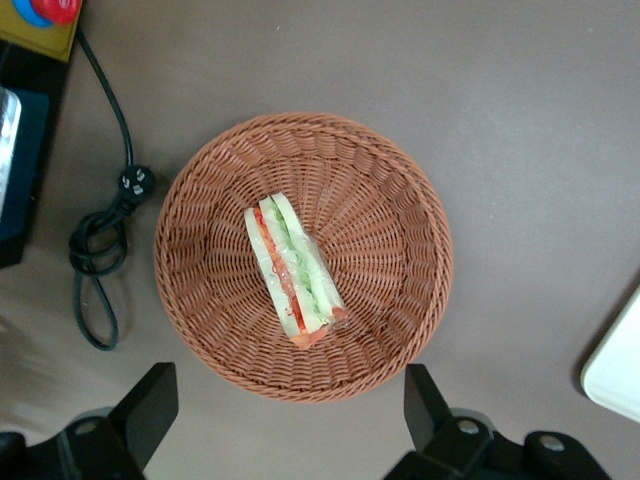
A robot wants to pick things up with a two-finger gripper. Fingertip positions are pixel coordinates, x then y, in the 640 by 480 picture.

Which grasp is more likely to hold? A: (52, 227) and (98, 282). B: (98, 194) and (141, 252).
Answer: B

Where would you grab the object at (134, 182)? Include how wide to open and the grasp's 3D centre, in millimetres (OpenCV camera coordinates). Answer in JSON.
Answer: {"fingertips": [[86, 205], [134, 236]], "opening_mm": 62, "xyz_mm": [-236, -27, 429]}

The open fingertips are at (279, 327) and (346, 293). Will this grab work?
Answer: Yes

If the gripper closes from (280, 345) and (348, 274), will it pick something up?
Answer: Yes

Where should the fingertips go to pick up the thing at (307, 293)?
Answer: [[267, 323], [346, 281]]

